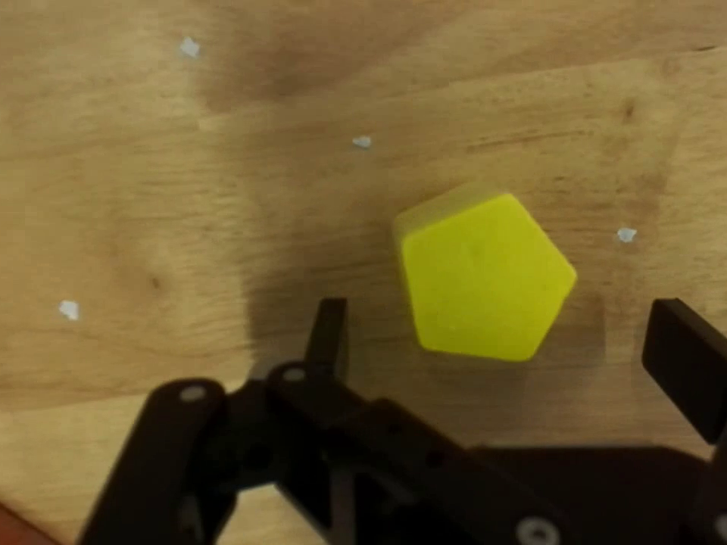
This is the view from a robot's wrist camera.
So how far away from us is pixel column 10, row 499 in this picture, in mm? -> It's 199 mm away.
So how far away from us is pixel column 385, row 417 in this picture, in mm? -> It's 93 mm away.
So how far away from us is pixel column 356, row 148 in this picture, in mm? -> It's 167 mm away.
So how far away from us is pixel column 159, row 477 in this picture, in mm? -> It's 87 mm away.
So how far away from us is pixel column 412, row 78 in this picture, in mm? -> It's 162 mm away.
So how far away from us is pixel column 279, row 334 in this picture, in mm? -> It's 181 mm away.
